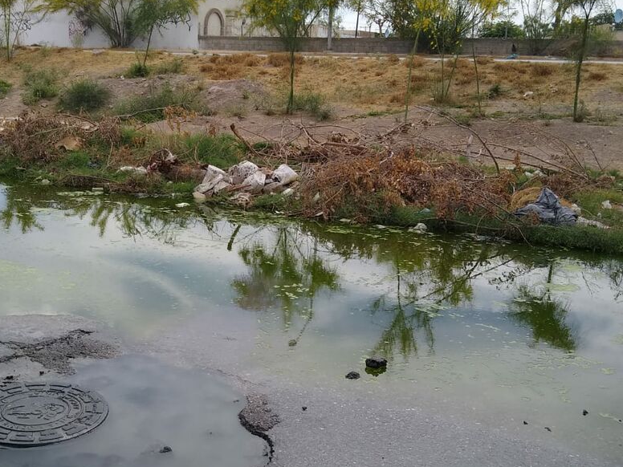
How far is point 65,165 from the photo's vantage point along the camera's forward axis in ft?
43.5

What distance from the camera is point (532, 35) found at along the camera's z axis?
3274cm

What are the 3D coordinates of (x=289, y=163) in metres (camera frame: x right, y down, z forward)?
(-0.40, -1.21, 12.95)

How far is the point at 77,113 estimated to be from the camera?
738 inches

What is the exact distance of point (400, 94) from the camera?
75.8 ft

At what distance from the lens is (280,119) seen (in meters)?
19.8

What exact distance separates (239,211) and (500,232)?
3.77 meters

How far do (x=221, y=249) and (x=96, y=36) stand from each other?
33.6m

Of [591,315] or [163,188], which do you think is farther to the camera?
[163,188]

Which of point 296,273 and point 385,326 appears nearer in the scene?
point 385,326

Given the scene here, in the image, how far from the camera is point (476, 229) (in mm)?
10277

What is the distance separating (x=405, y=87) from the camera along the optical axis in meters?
23.7

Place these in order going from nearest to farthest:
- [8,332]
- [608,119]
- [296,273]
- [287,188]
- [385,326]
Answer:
[8,332]
[385,326]
[296,273]
[287,188]
[608,119]

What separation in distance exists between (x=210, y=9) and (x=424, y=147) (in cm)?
3342

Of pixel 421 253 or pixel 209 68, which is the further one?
pixel 209 68

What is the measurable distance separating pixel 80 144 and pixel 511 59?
1788 cm

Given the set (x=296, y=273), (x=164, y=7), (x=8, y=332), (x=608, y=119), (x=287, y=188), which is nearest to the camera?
(x=8, y=332)

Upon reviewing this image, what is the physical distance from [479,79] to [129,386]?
2136 centimetres

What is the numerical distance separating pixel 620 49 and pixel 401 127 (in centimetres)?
1879

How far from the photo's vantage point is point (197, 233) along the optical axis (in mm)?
9710

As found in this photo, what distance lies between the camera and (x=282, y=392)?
4970 mm

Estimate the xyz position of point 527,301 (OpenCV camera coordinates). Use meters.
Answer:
(2.12, 0.68, 7.54)

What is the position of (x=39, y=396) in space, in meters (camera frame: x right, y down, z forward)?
(-1.75, 1.05, 4.57)
